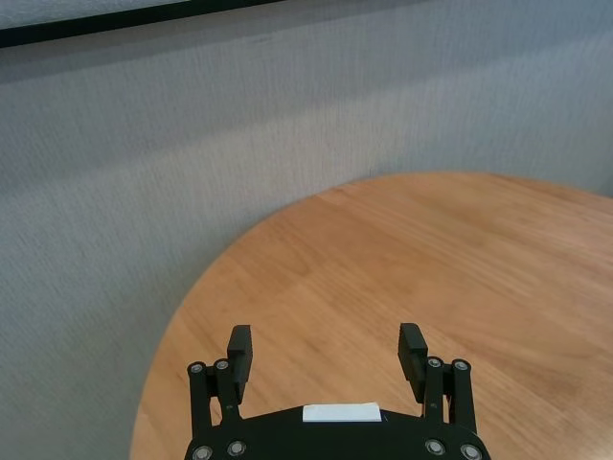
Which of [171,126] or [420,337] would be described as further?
[171,126]

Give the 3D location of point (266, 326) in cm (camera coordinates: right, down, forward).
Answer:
(-3.3, 8.7, 35.6)

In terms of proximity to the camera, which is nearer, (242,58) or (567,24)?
(242,58)

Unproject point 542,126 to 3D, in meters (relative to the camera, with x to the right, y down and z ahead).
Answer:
(0.445, -0.199, 0.689)

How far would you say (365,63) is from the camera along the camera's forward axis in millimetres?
449

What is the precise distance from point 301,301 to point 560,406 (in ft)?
0.740

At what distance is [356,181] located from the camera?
53.8cm

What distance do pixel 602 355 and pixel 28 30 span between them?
0.510 m

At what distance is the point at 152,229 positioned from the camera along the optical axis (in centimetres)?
43.8

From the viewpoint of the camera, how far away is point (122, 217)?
41.1 cm

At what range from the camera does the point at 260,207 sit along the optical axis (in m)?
0.492

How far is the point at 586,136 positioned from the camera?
2.577 ft

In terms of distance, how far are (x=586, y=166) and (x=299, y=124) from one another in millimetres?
773

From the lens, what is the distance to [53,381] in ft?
1.598

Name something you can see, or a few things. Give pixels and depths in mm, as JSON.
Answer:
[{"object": "round table", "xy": [430, 269], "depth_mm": 394}]

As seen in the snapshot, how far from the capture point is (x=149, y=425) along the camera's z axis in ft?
0.955

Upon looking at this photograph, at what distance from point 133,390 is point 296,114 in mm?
468

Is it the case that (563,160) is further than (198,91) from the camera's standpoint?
Yes
